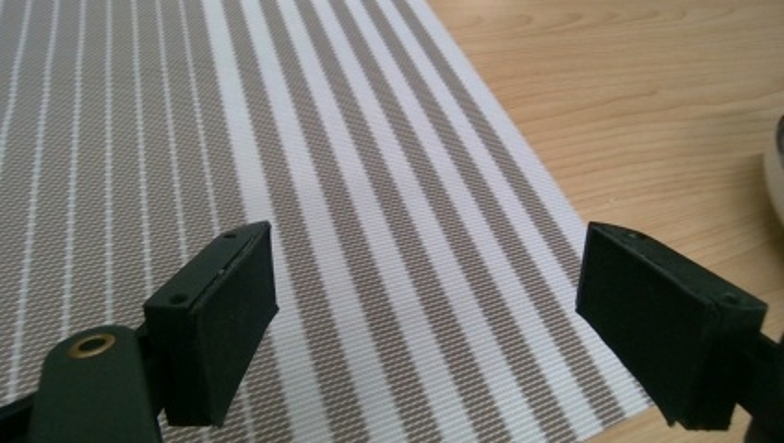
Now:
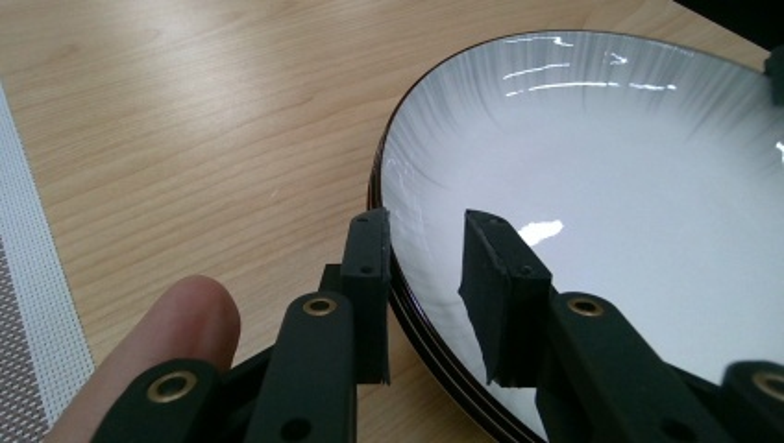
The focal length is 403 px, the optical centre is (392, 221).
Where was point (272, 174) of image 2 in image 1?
[644, 140]
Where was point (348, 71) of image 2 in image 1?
[672, 78]
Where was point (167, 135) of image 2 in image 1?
[565, 95]
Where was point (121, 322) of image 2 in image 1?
[584, 207]
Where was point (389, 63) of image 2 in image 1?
[700, 79]
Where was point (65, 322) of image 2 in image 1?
[554, 197]
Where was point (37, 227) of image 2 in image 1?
[512, 135]
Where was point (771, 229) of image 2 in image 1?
out of view
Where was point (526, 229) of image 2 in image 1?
out of view
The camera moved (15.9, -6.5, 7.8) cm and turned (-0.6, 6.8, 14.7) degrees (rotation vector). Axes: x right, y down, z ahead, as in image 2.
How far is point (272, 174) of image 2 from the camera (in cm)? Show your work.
In image 1: (644, 140)
Lens distortion: small
Without the rotation = (644, 140) rotated by (0.6, -6.8, -14.7) degrees = (556, 89)
Disparity in x = 556 − 272 = 284 px
Pixels from centre = 556 − 392 = 164 px
Depth = (focal length × move right − pixels from centre × move ahead) / disparity = (403 × 15.9 − 164 × 7.8) / 284 = (6407.7 − 1279.2) / 284 = 5128.5 / 284 = 18.1 cm
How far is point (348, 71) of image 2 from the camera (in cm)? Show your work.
In image 1: (672, 78)
Lens distortion: small
Without the rotation = (672, 78) rotated by (0.6, -6.8, -14.7) degrees = (566, 26)
Disparity in x = 566 − 348 = 218 px
Pixels from centre = 566 − 392 = 174 px
Depth = (focal length × move right − pixels from centre × move ahead) / disparity = (403 × 15.9 − 174 × 7.8) / 218 = (6407.7 − 1357.2) / 218 = 5050.5 / 218 = 23.2 cm
